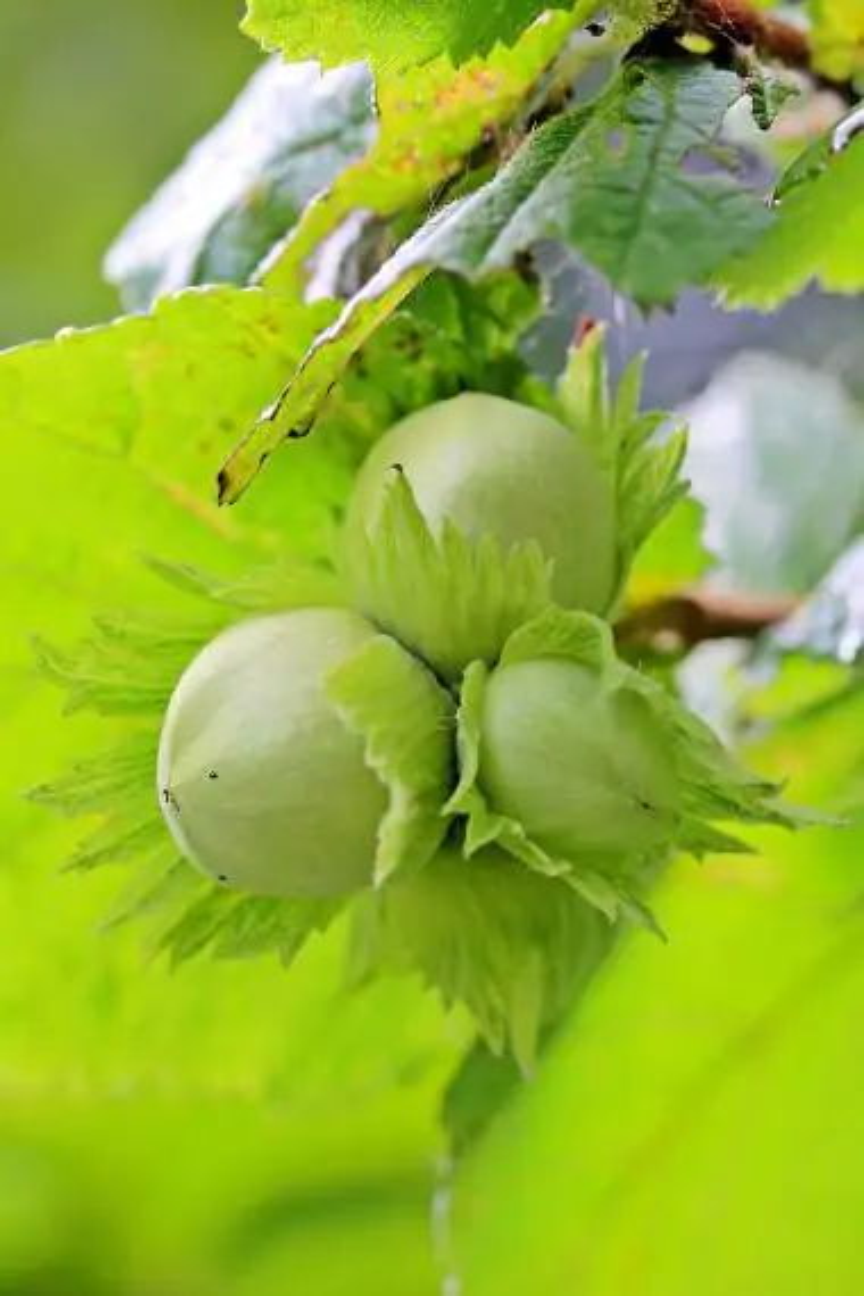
> Need the farther of the spot at pixel (510, 330) and the green leaf at (553, 203) from the camera.
That's the spot at pixel (510, 330).
> What's the spatial distance between the green leaf at (553, 203) and the green hazelnut at (271, 760)? Answer in centimetres.
Just about 4.1 cm.
> Tell which is farther away: the spot at pixel (319, 653) or the spot at pixel (85, 1037).
The spot at pixel (85, 1037) is further away.
